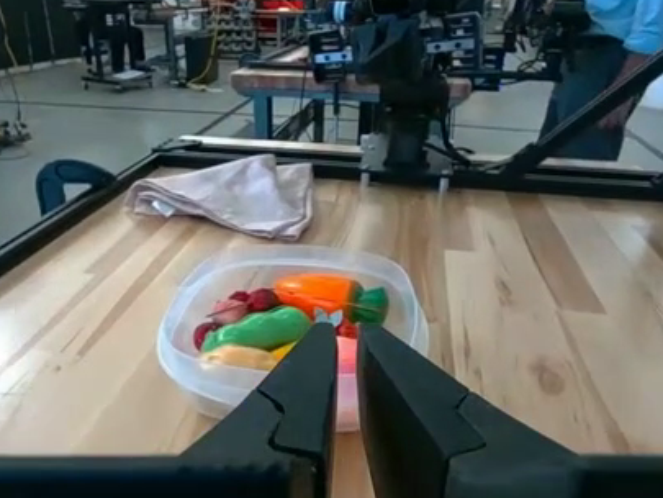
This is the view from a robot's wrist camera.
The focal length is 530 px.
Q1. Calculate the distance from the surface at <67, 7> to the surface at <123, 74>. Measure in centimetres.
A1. approx. 71.0 cm

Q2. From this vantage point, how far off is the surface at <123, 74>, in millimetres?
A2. approx. 5002 mm

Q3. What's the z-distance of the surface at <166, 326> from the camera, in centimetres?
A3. approx. 35.5 cm

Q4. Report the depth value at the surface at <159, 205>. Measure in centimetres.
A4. approx. 62.3 cm

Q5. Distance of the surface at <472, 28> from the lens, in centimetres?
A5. approx. 54.5 cm

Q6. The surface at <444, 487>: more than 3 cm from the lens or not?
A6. yes

